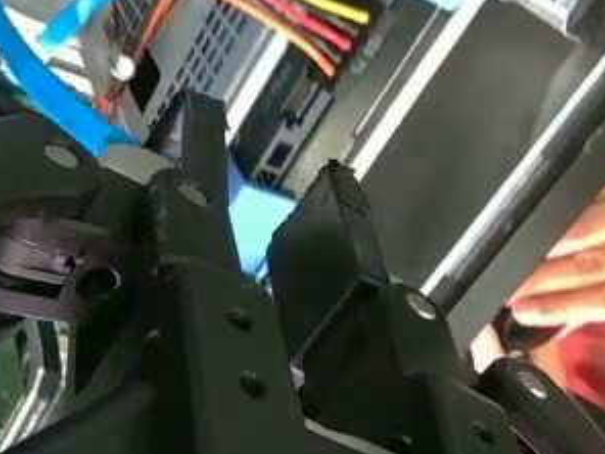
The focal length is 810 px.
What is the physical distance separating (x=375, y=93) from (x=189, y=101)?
0.081m

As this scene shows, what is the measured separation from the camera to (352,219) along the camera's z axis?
141mm

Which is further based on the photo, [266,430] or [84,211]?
[84,211]

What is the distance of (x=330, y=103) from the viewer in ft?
0.706

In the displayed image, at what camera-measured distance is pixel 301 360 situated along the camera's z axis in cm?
12.9

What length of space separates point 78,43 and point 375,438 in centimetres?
26.0

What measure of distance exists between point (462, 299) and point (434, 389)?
0.157 m

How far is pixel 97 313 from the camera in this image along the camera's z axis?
11.0 centimetres

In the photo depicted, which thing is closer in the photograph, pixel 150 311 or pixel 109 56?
pixel 150 311

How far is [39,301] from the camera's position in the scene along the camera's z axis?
10.8cm

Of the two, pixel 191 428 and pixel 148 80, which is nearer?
pixel 191 428

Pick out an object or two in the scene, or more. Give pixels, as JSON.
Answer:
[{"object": "looped flat blue cable", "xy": [43, 21]}]

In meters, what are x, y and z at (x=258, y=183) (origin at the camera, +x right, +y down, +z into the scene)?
(-0.012, -0.012, 0.222)

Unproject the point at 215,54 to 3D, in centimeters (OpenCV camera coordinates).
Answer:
(-2.5, -5.0, 23.3)

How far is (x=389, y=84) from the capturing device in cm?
22.1

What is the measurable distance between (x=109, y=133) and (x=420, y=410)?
89mm

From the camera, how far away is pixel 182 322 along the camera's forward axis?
8.5 cm

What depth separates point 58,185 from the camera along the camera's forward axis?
0.341ft
